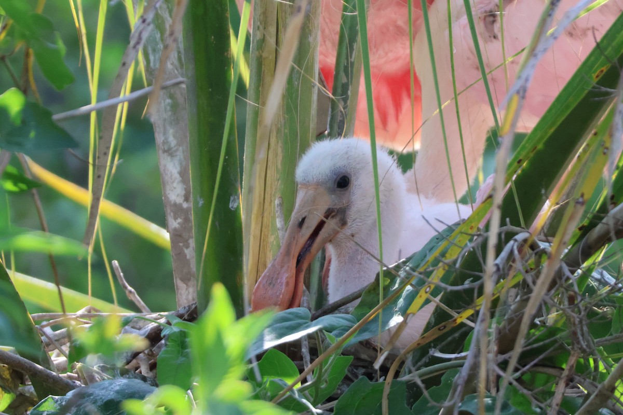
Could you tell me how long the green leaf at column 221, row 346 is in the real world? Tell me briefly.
90 mm end to end.
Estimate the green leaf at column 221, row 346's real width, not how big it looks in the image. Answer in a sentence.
That'd be about 43 mm.
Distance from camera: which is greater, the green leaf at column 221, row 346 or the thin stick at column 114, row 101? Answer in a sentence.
The thin stick, it's more distant.
